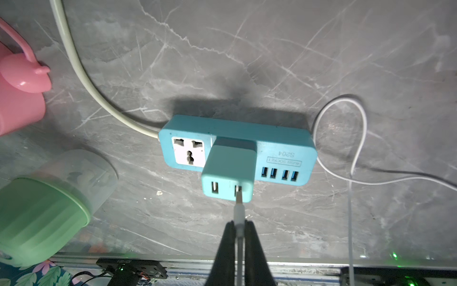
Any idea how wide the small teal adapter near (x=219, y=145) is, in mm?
around 77 millimetres
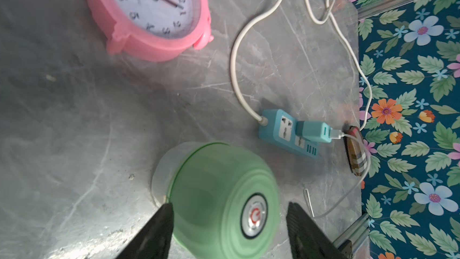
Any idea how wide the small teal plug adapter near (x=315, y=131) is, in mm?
around 34 millimetres
